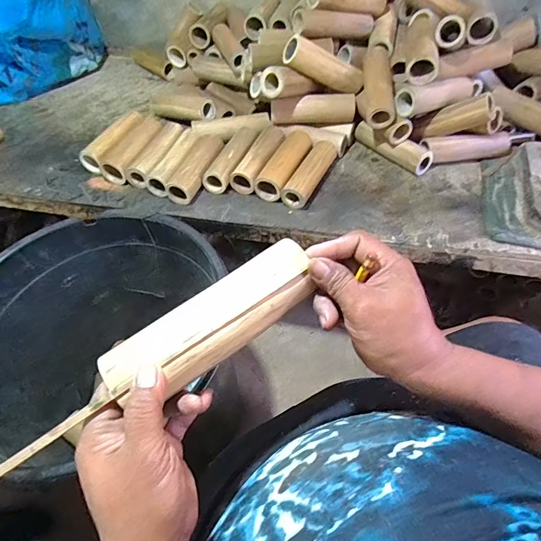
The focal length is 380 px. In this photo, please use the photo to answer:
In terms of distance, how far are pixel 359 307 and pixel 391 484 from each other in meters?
0.119

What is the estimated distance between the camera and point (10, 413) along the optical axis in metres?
0.697

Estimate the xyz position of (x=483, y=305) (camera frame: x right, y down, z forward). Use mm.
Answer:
(550, 91, 975)

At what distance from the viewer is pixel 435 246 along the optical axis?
66.4cm

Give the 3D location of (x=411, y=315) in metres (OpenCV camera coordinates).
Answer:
(0.103, 0.033, 0.278)

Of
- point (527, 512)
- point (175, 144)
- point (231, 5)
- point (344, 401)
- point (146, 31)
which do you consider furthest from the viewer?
point (146, 31)

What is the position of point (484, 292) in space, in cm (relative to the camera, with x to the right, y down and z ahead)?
(54.1, 5.7, 95.5)

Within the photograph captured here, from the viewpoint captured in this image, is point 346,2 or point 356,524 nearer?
point 356,524

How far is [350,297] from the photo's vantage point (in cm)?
28.9

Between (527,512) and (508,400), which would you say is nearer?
(527,512)

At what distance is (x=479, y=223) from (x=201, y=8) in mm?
956

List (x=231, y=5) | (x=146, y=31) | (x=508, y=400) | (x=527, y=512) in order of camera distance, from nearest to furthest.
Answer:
1. (x=527, y=512)
2. (x=508, y=400)
3. (x=231, y=5)
4. (x=146, y=31)

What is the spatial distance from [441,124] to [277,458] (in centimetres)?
74.2

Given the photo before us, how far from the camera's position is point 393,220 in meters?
0.711

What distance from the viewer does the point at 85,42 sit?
1.063 metres

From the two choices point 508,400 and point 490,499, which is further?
point 508,400

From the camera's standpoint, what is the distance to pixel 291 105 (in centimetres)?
81.2

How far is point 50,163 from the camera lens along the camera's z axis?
0.881 metres

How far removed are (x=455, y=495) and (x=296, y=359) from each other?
86.3 centimetres

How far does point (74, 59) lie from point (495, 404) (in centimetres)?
128.6

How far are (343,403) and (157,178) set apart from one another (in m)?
0.569

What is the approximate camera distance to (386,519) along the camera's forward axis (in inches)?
9.24

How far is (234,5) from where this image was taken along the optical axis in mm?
1083
